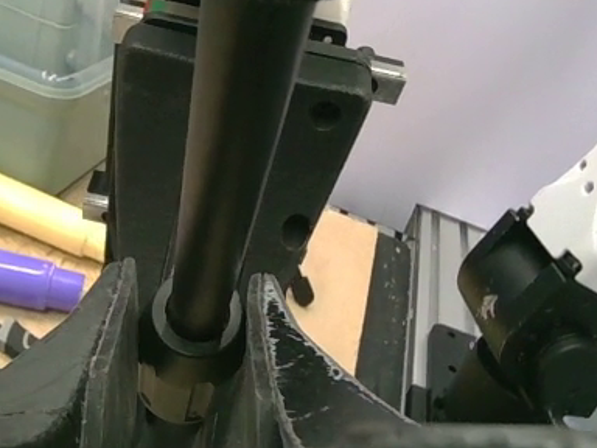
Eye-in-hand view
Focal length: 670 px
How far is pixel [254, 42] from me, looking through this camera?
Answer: 0.067m.
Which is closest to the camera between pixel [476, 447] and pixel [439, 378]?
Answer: Pixel [476, 447].
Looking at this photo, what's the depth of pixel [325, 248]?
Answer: 0.601m.
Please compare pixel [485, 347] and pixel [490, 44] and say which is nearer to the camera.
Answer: Pixel [485, 347].
